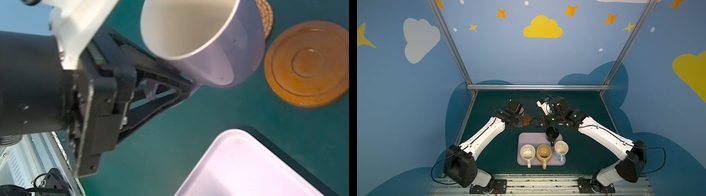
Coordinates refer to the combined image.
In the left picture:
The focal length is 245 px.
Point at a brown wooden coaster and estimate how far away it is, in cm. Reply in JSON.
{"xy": [312, 63], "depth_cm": 31.4}
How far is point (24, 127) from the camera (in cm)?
13.6
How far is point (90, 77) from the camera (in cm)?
12.6
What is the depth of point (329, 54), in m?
0.306
